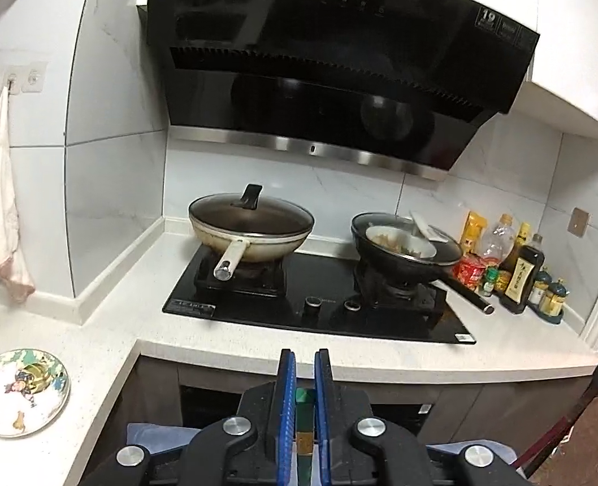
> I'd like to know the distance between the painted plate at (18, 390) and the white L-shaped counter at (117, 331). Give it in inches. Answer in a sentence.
Measured in 3D, the distance from the painted plate at (18, 390) to the white L-shaped counter at (117, 331) is 9.8 inches.
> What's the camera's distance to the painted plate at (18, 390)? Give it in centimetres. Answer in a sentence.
Measured from the camera, the painted plate at (18, 390) is 38.7 centimetres away.
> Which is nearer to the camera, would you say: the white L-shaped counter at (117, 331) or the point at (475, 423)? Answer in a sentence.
When the white L-shaped counter at (117, 331) and the point at (475, 423) are compared by distance to the camera, the closer is the white L-shaped counter at (117, 331).
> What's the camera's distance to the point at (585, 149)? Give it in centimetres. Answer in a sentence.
The estimated depth of the point at (585, 149) from the camera is 92.9 centimetres.
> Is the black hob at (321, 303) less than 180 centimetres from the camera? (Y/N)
Y
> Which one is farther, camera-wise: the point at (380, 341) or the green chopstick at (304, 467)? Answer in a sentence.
Out of the point at (380, 341) and the green chopstick at (304, 467), the one further from the camera is the point at (380, 341).
